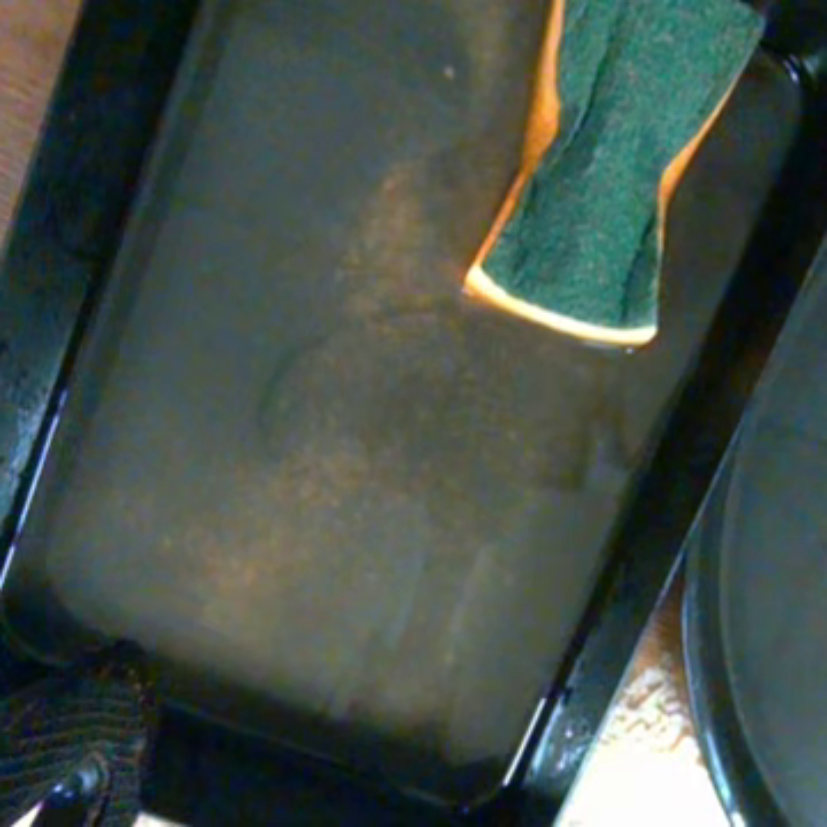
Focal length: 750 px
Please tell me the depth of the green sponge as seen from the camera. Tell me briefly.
19.2cm from the camera.

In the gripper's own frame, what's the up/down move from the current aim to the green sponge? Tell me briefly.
The green sponge is 7.0cm up.

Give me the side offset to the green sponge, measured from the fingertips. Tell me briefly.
Looks like 3.1cm to the right.

